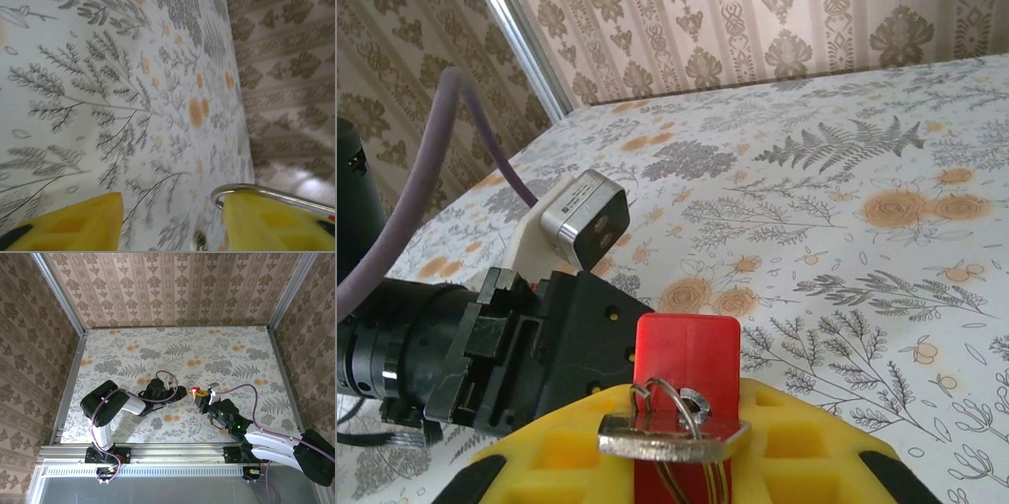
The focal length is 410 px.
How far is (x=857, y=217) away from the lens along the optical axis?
0.316 meters

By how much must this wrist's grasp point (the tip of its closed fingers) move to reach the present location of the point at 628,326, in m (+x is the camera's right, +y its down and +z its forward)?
(-0.019, -0.008, 0.059)

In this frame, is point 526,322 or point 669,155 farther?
point 669,155

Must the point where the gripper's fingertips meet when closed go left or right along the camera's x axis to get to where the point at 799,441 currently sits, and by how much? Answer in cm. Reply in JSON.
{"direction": "right", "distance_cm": 2.1}

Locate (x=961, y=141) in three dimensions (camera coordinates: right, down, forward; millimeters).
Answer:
(242, -93, 343)

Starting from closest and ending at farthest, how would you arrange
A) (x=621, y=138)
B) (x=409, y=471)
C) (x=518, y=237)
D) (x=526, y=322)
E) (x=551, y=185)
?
(x=526, y=322) < (x=518, y=237) < (x=409, y=471) < (x=551, y=185) < (x=621, y=138)

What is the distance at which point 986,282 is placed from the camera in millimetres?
239

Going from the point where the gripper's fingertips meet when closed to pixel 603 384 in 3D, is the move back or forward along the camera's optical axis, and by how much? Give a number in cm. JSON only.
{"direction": "forward", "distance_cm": 5.0}

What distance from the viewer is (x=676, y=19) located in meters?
0.621

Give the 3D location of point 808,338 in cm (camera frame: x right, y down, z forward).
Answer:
(8.2, 5.3, 25.1)

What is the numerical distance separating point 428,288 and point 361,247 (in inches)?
1.33

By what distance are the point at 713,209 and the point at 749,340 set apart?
0.523ft

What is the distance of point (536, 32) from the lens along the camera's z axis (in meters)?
0.782

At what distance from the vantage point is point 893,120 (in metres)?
0.403

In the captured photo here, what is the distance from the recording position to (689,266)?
1.117 ft

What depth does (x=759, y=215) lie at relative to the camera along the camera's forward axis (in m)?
0.360

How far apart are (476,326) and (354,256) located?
0.197ft

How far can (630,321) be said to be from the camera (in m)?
0.153

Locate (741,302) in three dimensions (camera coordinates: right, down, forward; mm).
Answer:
(47, 36, 292)

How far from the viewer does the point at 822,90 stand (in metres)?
0.506

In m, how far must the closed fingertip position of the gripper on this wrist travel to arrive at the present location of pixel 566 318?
0.076

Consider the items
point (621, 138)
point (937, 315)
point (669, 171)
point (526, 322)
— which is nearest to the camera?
point (526, 322)

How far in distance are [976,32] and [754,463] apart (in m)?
0.574

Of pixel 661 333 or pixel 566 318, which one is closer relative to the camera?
pixel 661 333

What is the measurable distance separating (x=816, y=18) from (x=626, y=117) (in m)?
0.317

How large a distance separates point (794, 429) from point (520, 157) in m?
0.728

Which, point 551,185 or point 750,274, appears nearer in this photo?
point 750,274
